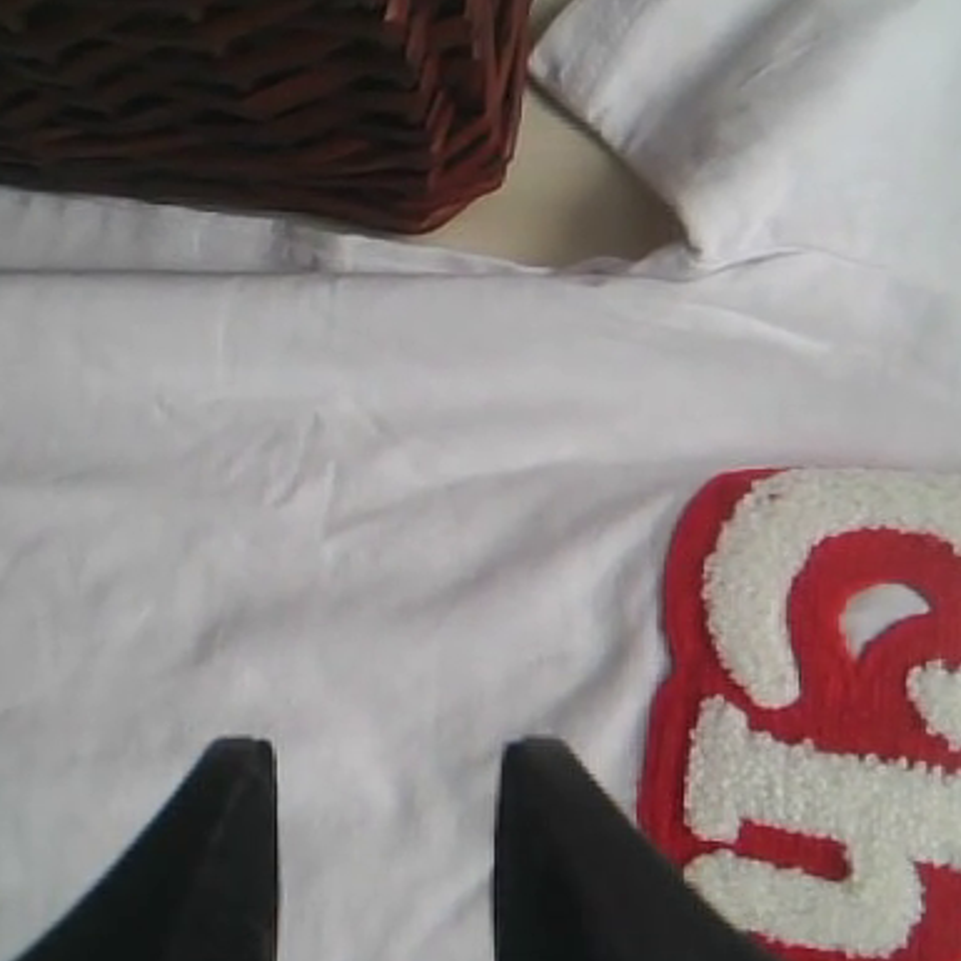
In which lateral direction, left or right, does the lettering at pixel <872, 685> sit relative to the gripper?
Right

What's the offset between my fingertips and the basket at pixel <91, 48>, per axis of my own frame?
Left 59 millimetres, up 66 millimetres and forward 170 millimetres

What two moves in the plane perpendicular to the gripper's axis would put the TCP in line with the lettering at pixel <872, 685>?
Right 104 millimetres and down 59 millimetres

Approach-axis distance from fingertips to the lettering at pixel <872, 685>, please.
126 millimetres

